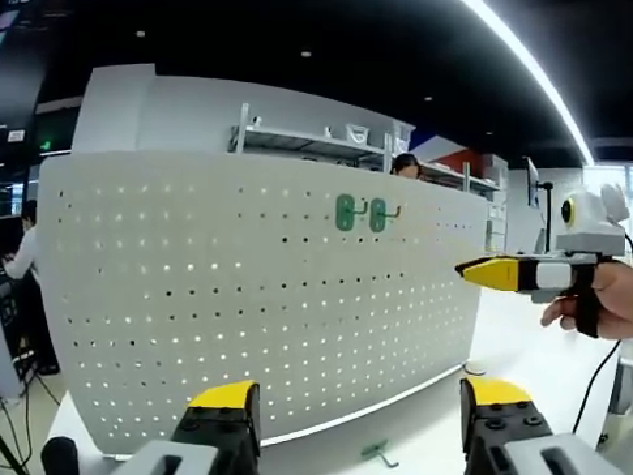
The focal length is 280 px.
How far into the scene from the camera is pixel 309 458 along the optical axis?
279mm

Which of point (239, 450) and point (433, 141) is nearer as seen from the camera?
point (239, 450)

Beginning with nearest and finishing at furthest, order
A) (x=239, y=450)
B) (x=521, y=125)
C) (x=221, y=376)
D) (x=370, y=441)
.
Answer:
(x=239, y=450) < (x=221, y=376) < (x=370, y=441) < (x=521, y=125)

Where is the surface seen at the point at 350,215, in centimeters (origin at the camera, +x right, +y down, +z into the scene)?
(4.2, -2.7, 34.1)

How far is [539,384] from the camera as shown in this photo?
362 mm

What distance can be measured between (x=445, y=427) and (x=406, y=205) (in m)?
0.351

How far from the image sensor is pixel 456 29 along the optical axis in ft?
5.658

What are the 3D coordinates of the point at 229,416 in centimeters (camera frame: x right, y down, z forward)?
(-3.1, 5.7, 7.4)

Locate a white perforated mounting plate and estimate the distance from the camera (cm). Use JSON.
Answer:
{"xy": [262, 289], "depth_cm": 29.8}

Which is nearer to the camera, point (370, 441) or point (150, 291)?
point (150, 291)

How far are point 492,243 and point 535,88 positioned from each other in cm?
271.1

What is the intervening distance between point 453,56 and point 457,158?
2.410 meters

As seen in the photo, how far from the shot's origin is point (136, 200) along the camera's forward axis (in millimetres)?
232

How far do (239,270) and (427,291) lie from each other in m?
0.299

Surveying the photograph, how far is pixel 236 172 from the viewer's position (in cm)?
27.6

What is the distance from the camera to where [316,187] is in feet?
1.041

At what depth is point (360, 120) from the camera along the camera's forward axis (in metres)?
3.336

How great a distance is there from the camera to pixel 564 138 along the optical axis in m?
3.084
